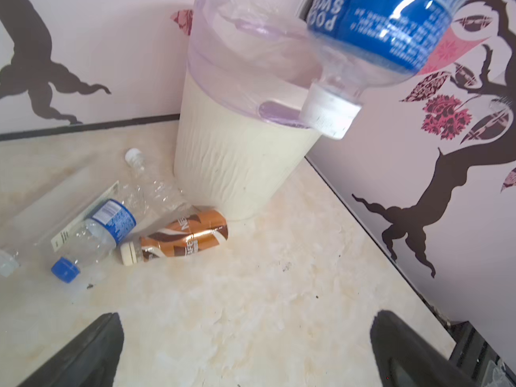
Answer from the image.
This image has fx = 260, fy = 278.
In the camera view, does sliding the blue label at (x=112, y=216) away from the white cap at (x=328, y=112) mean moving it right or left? left
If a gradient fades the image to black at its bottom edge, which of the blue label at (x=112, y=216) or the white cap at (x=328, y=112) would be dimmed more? the blue label
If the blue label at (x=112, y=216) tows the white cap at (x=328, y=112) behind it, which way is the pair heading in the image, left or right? left
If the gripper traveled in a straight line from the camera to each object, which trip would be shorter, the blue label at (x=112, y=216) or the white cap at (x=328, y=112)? the white cap
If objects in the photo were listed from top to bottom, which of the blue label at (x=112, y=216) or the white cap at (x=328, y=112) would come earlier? the white cap
